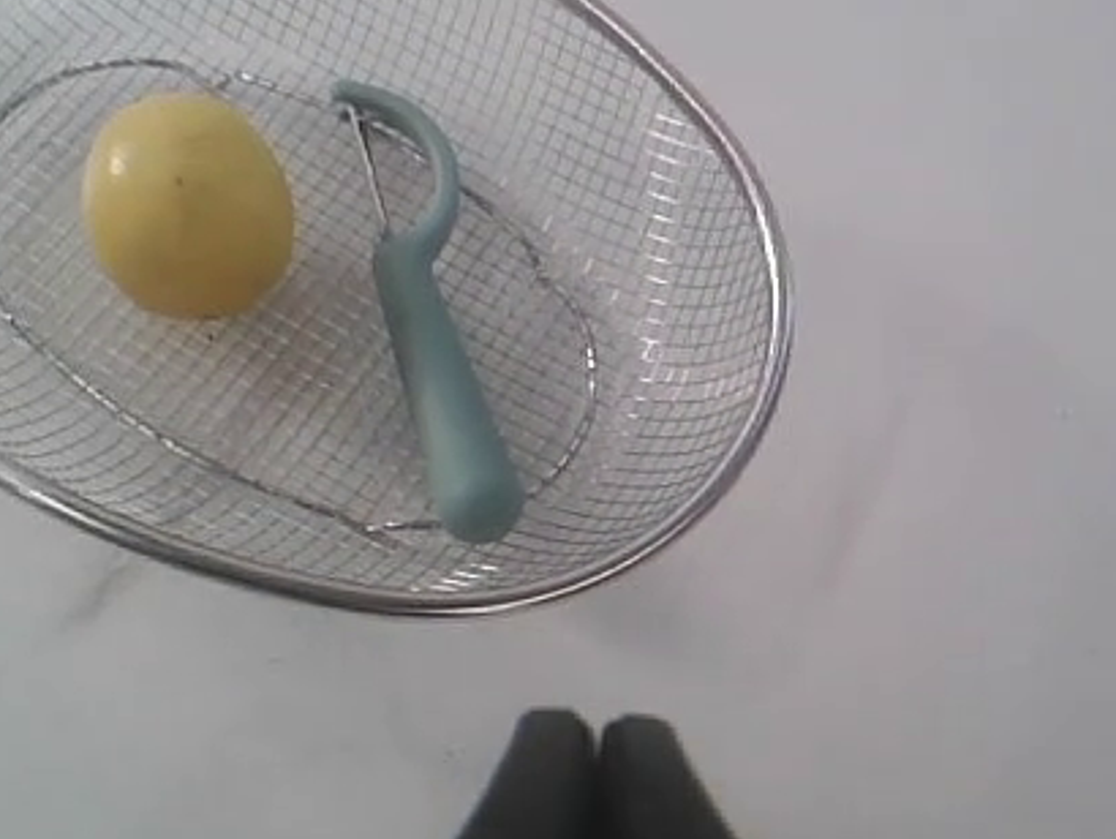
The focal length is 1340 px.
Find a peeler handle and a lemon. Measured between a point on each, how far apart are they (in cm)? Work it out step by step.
Peeler handle: at (472, 478), depth: about 36.5 cm
Lemon: at (189, 202), depth: about 36.4 cm
Difference in the image plane: about 10.7 cm
Depth difference = 36.5 - 36.4 = 0.1 cm
Total distance = sqrt(difference in the image plane^2 + depth difference^2) = sqrt(10.7^2 + 0.1^2) = 10.7 cm
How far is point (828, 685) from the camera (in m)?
0.393
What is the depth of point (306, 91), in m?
0.455
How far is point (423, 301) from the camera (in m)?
0.397
